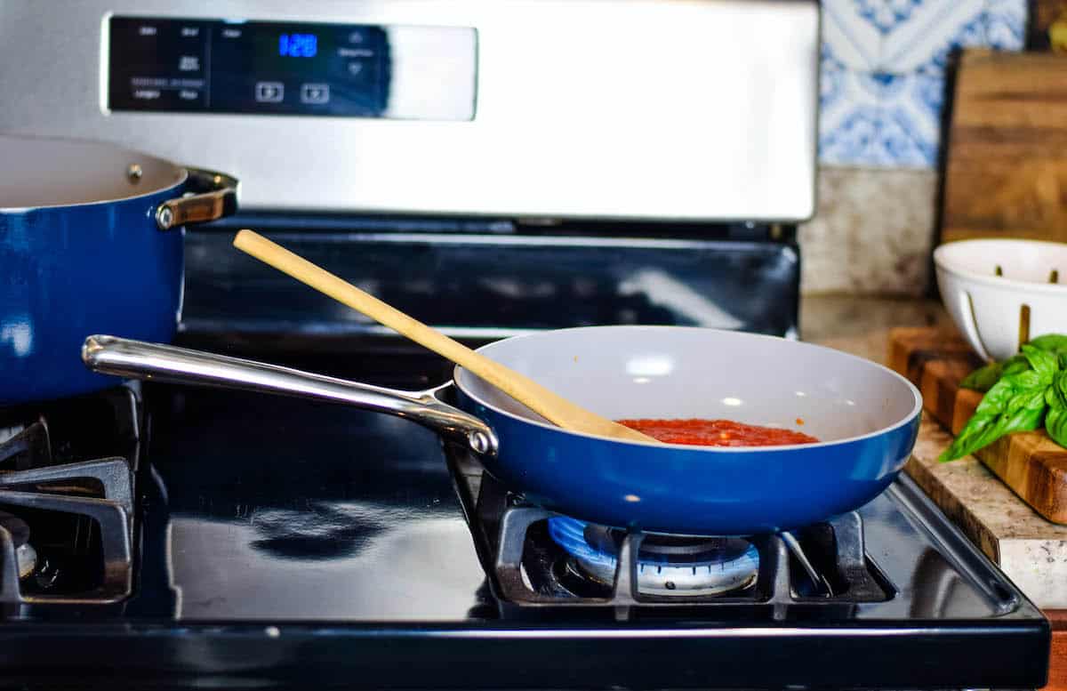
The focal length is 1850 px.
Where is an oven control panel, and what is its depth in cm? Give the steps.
Pixel: (289, 68)
Opposite edges: (110, 60), (475, 74)
Size in the image = √((475 - 110)² + (74 - 60)²) = 365 px
Actual size ≈ 25.8 cm
Distance from the camera = focal length × actual size / size in the image = 1850 × 25.8 / 365 = 130.8 cm
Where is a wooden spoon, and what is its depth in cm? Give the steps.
Pixel: (438, 342)
Opposite edges: (236, 234), (656, 442)
Size in the image = √((656 - 236)² + (442 - 234)²) = 469 px
Actual size ≈ 26.5 cm
Distance from the camera = focal length × actual size / size in the image = 1850 × 26.5 / 469 = 104.5 cm
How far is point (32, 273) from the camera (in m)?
1.06
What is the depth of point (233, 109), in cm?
131.0
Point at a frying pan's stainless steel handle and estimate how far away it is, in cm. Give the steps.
Pixel: (279, 384)
Opposite edges: (84, 346), (491, 429)
Size in the image = √((491 - 84)² + (429 - 346)²) = 415 px
Actual size ≈ 22.1 cm
Distance from the camera = focal length × actual size / size in the image = 1850 × 22.1 / 415 = 98.5 cm
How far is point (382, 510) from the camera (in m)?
1.07
